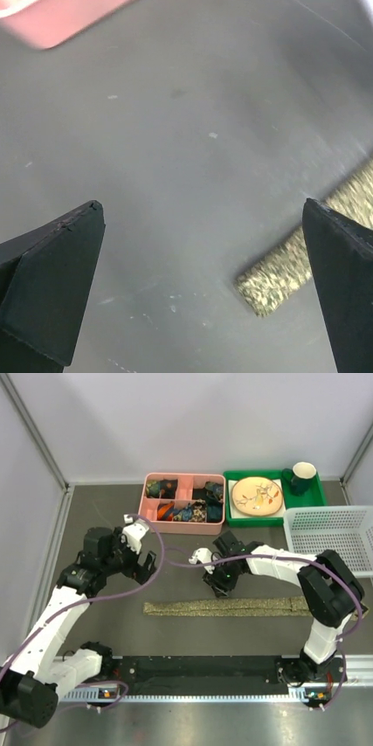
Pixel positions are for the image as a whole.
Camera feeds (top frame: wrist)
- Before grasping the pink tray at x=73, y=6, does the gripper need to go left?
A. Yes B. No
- A
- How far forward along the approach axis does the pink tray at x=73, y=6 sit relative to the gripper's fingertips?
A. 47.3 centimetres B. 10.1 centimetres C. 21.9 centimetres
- C
